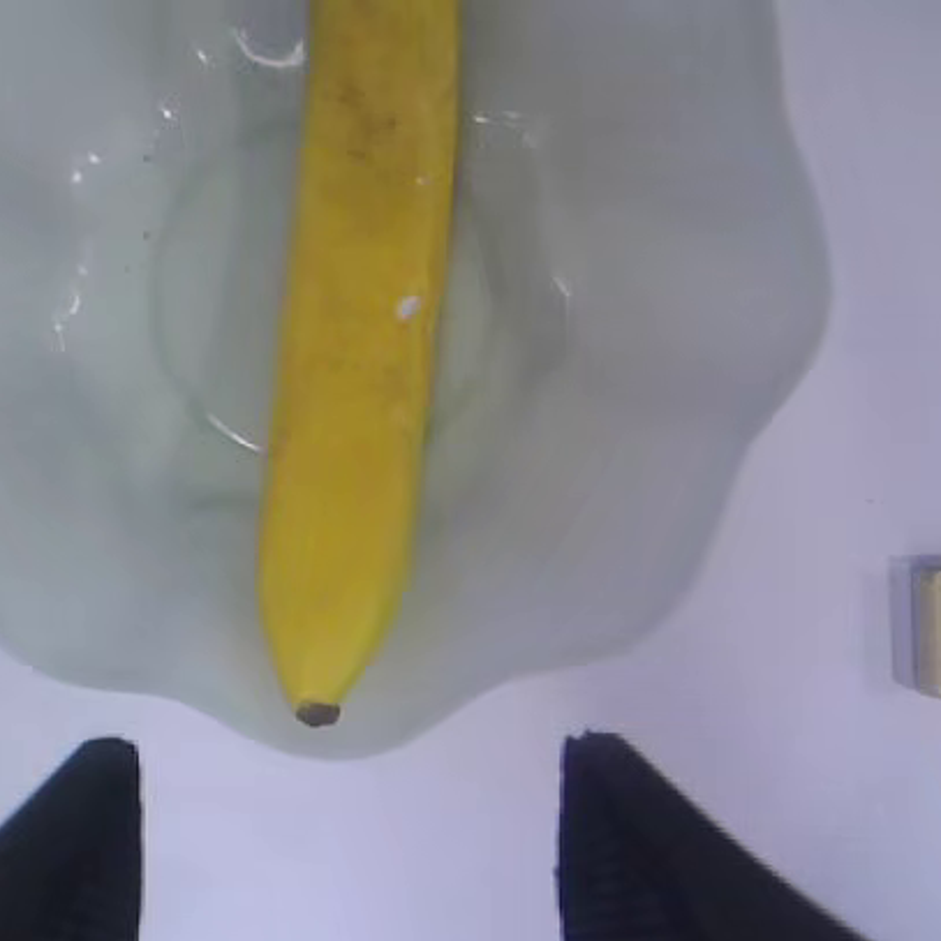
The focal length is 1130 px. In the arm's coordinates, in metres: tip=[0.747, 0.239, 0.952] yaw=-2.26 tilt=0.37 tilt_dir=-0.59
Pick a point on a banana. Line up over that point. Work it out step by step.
Banana: pixel (378, 162)
Where the gripper would land: (365, 664)
Error right in the image ≈ 0.002 m
Error up in the image ≈ 0.113 m
Image right, in the arm's axes = (cos(yaw), sin(yaw)) = (cos(-2.26), sin(-2.26)) = (-0.636, -0.772)
Image up, in the arm's axes = (-sin(yaw), cos(yaw)) = (0.772, -0.636)
Move = error right * image right + error up * image up = 0.002 * (-0.636, -0.772) + 0.113 * (0.772, -0.636) = (0.086, -0.073) m
Goal = tip + move = (0.747, 0.239) + (0.086, -0.073) = (0.833, 0.166) m
Length of the move = sqrt(0.086^2 + (-0.073)^2) = 0.113 m
Already lined up (within 0.02 m)? 0.113 >= 0.02, so no
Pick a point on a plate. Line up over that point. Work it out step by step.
Plate: pixel (58, 264)
Where the gripper would land: (365, 664)
Error right in the image ≈ -0.079 m
Error up in the image ≈ 0.096 m
Image right, in the arm's axes = (cos(yaw), sin(yaw)) = (cos(-2.26), sin(-2.26)) = (-0.636, -0.772)
Image up, in the arm's axes = (-sin(yaw), cos(yaw)) = (0.772, -0.636)
Move = error right * image right + error up * image up = -0.079 * (-0.636, -0.772) + 0.096 * (0.772, -0.636) = (0.124, 0.000) m
Goal = tip + move = (0.747, 0.239) + (0.124, 0.000) = (0.871, 0.239) m
Length of the move = sqrt(0.124^2 + 0.000^2) = 0.124 m
Already lined up (within 0.02 m)? 0.124 >= 0.02, so no
